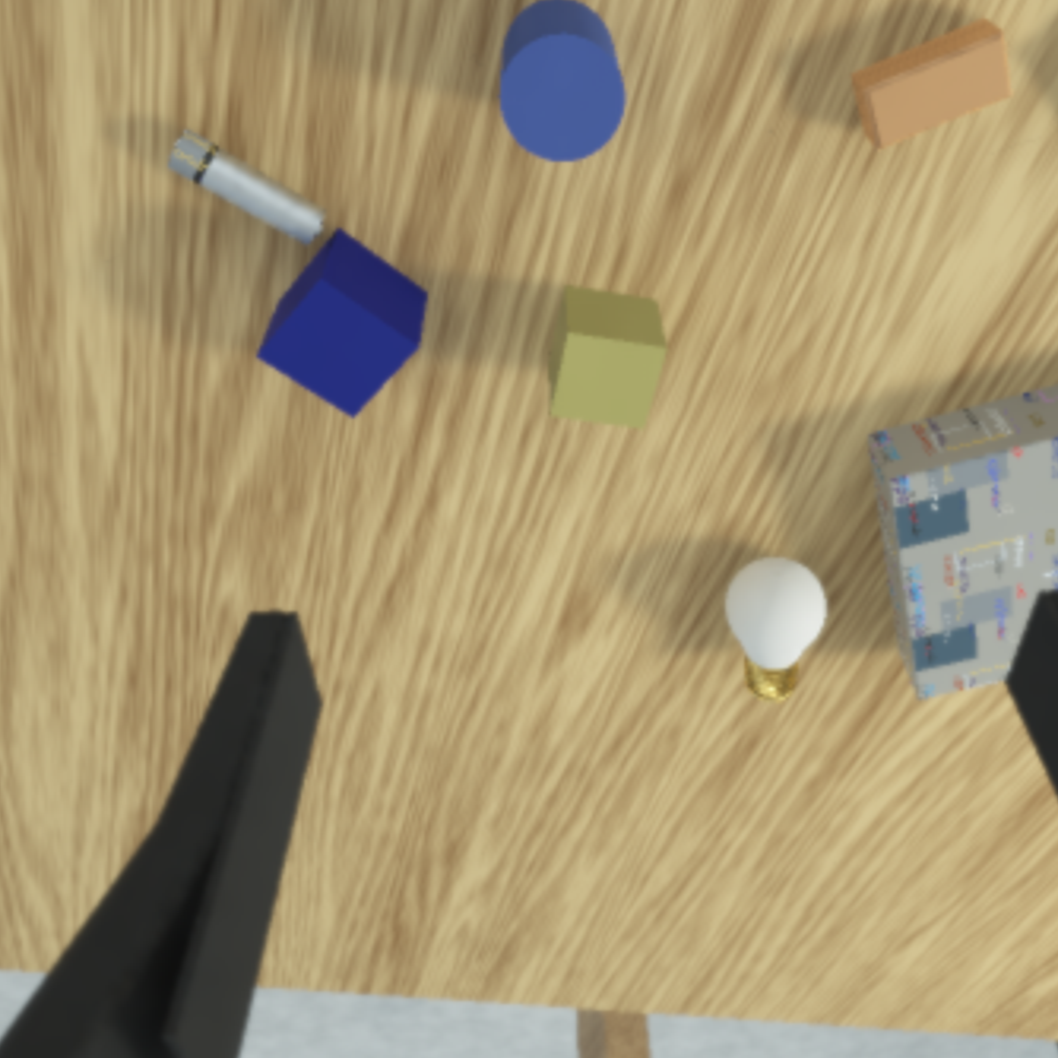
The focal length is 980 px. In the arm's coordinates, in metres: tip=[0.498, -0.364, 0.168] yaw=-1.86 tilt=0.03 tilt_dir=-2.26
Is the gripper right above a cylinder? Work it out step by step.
Cylinder: pixel (562, 80)
Going straight down, the gripper lands at: (580, 60)
Offset right in the picture: about -0.006 m
Offset up in the picture: about -0.006 m
Picture right, in the arm's axes = (cos(yaw), sin(yaw)) = (cos(-1.86), sin(-1.86)) = (-0.285, -0.958)
Picture up, in the arm's axes = (-sin(yaw), cos(yaw)) = (0.958, -0.285)
Move = offset right * picture right + offset up * picture up = -0.006 * (-0.285, -0.958) + (-0.006) * (0.958, -0.285) = (-0.004, 0.007) m
Goal = tip + move = (0.498, -0.364) + (-0.004, 0.007) = (0.494, -0.357) m
Distance to move = sqrt((-0.004)^2 + 0.007^2) = 0.008 m
Lined up (within 0.02 m)? 0.008 < 0.02, so yes
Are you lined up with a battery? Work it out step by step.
Battery: pixel (245, 188)
Going straight down, the gripper lands at: (580, 60)
Offset right in the picture: about -0.111 m
Offset up in the picture: about -0.048 m
Picture right, in the arm's axes = (cos(yaw), sin(yaw)) = (cos(-1.86), sin(-1.86)) = (-0.285, -0.958)
Picture up, in the arm's axes = (-sin(yaw), cos(yaw)) = (0.958, -0.285)
Move = offset right * picture right + offset up * picture up = -0.111 * (-0.285, -0.958) + (-0.048) * (0.958, -0.285) = (-0.014, 0.120) m
Goal = tip + move = (0.498, -0.364) + (-0.014, 0.120) = (0.484, -0.244) m
Distance to move = sqrt((-0.014)^2 + 0.120^2) = 0.121 m
Lined up (within 0.02 m)? 0.121 >= 0.02, so no
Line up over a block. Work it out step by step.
Block: pixel (932, 83)
Going straight down, the gripper lands at: (580, 60)
Offset right in the picture: about 0.113 m
Offset up in the picture: about -0.015 m
Picture right, in the arm's axes = (cos(yaw), sin(yaw)) = (cos(-1.86), sin(-1.86)) = (-0.285, -0.958)
Picture up, in the arm's axes = (-sin(yaw), cos(yaw)) = (0.958, -0.285)
Move = offset right * picture right + offset up * picture up = 0.113 * (-0.285, -0.958) + (-0.015) * (0.958, -0.285) = (-0.047, -0.104) m
Goal = tip + move = (0.498, -0.364) + (-0.047, -0.104) = (0.451, -0.468) m
Distance to move = sqrt((-0.047)^2 + (-0.104)^2) = 0.114 m
Lined up before the move (within 0.02 m)? 0.114 >= 0.02, so no
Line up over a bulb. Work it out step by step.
Bulb: pixel (774, 622)
Going straight down, the gripper lands at: (580, 60)
Offset right in the picture: about 0.083 m
Offset up in the picture: about -0.239 m
Picture right, in the arm's axes = (cos(yaw), sin(yaw)) = (cos(-1.86), sin(-1.86)) = (-0.285, -0.958)
Picture up, in the arm's axes = (-sin(yaw), cos(yaw)) = (0.958, -0.285)
Move = offset right * picture right + offset up * picture up = 0.083 * (-0.285, -0.958) + (-0.239) * (0.958, -0.285) = (-0.253, -0.011) m
Goal = tip + move = (0.498, -0.364) + (-0.253, -0.011) = (0.245, -0.375) m
Distance to move = sqrt((-0.253)^2 + (-0.011)^2) = 0.253 m
Lined up before the move (within 0.02 m)? 0.253 >= 0.02, so no
